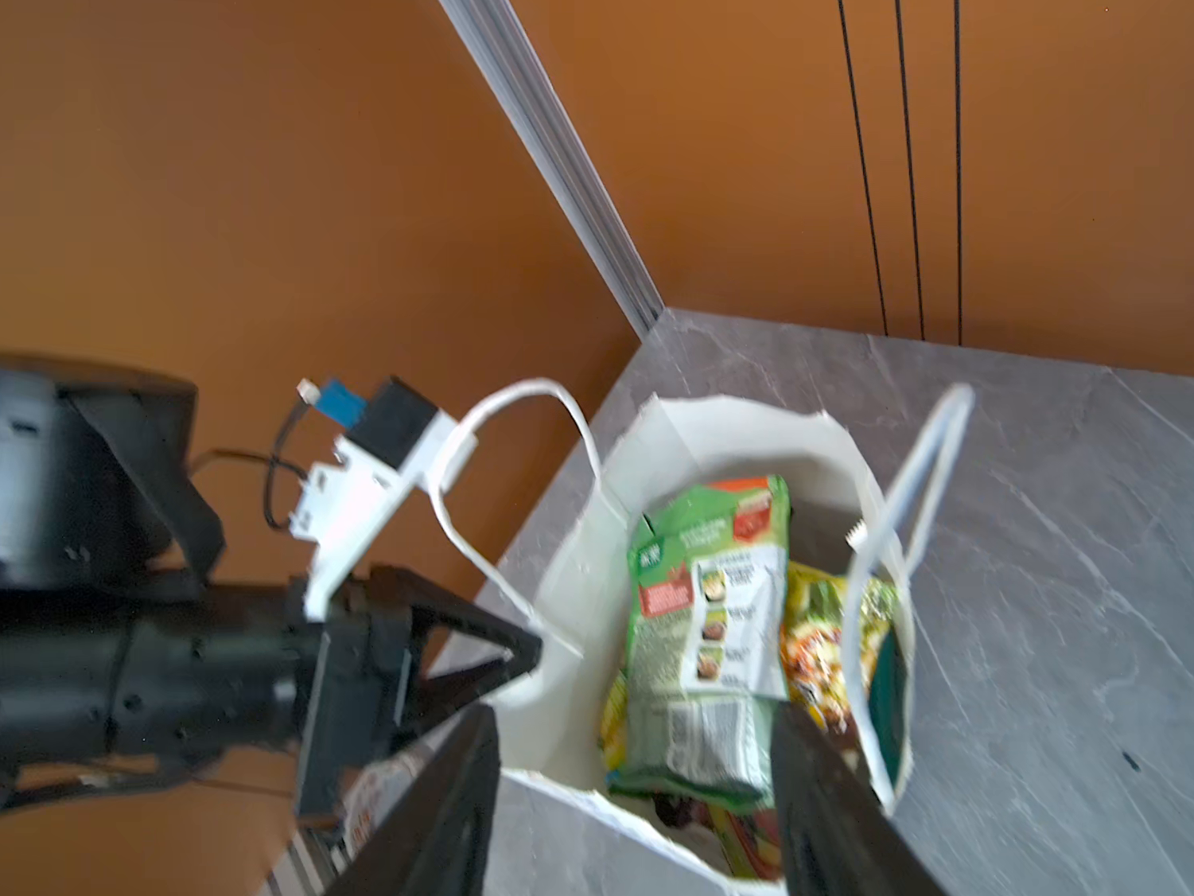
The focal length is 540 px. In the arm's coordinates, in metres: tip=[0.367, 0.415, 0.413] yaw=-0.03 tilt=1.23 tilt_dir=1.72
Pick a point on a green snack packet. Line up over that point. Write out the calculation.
Green snack packet: pixel (706, 623)
Going straight down, the gripper lands at: (886, 872)
Error right in the picture ≈ -0.033 m
Error up in the picture ≈ 0.082 m
Picture right, in the arm's axes = (cos(yaw), sin(yaw)) = (cos(-0.03), sin(-0.03)) = (1.000, -0.030)
Picture up, in the arm's axes = (-sin(yaw), cos(yaw)) = (0.030, 1.000)
Move = error right × picture right + error up × picture up = -0.033 × (1.000, -0.030) + 0.082 × (0.030, 1.000) = (-0.031, 0.083) m
Target = tip + move = (0.367, 0.415) + (-0.031, 0.083) = (0.336, 0.498) m
Length of the move = √((-0.031)² + 0.083²) = 0.089 m
Lined up before moving (within 0.02 m)? 0.089 ≥ 0.02, so no
